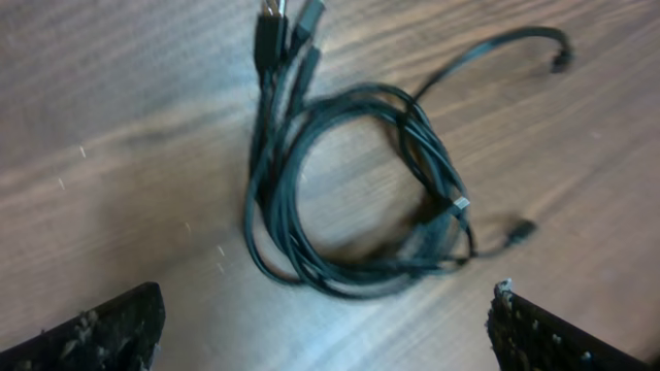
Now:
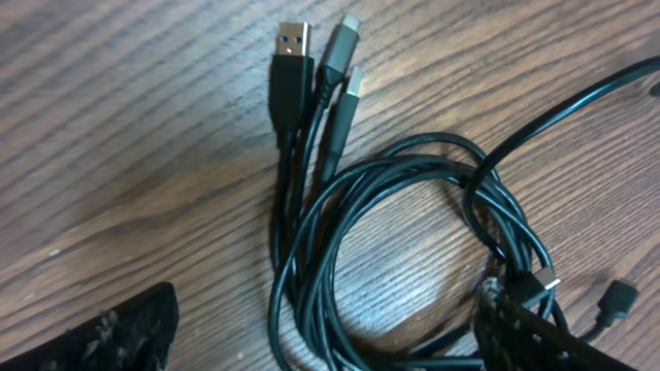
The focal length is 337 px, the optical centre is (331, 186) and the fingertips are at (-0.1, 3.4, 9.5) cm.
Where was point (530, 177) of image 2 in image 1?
[456, 130]
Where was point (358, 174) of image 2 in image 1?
[318, 107]
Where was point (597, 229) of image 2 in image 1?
[510, 178]
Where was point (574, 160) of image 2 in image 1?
[492, 120]
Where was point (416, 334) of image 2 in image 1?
[364, 248]
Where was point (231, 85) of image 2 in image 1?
[225, 35]
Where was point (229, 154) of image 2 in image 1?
[221, 88]
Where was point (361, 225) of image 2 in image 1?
[320, 152]
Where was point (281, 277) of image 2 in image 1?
[254, 188]
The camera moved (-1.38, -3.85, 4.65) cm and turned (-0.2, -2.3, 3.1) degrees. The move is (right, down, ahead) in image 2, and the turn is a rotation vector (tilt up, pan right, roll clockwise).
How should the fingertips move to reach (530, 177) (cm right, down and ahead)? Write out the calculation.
Same point in image 1: (456, 130)
Lens distortion: small
Corrected for the turn = (456, 130) rotated by (0.2, 2.3, -3.1) degrees = (468, 121)
Parallax in x = 468 - 530 = -62 px
Pixels from centre = 468 - 331 = 137 px
Depth = (focal length × move right - pixels from centre × move ahead) / parallax = (337 × (-1.38) - 137 × 4.65) / (-62) = (-465.06 - 637.05) / (-62) = -1102.11 / (-62) = 17.8 cm
Right of the camera ≈ 10.7 cm
Down from the camera ≈ -0.4 cm
Offset = (right, down, depth) - fingertips = (10.7, -0.4, 17.8) - (-0.1, 3.4, 9.5) = (10.8, -3.8, 8.3) cm
Between the fingers? no
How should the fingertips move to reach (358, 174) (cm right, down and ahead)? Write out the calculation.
Same point in image 1: (318, 107)
Lens distortion: small
Corrected for the turn = (318, 107) rotated by (0.2, 2.3, -3.1) degrees = (327, 106)
Parallax in y = 106 - 174 = -68 px
Pixels from centre = 106 - 186 = -80 px
Depth = (focal length × move down - pixels from centre × move ahead) / parallax = (337 × (-3.85) - (-80) × 4.65) / (-68) = (-1297.45 - (-372)) / (-68) = -925.45 / (-68) = 13.6 cm
Right of the camera = (x - centre x) × depth / focal length = (358 - 331) × 13.6 / 337 = 1.1 cm
Down from the camera = (y - centre y) × depth / focal length = (174 - 186) × 13.6 / 337 = -0.5 cm
Offset = (right, down, depth) - fingertips = (1.1, -0.5, 13.6) - (-0.1, 3.4, 9.5) = (1.2, -3.9, 4.1) cm
Between the fingers? no
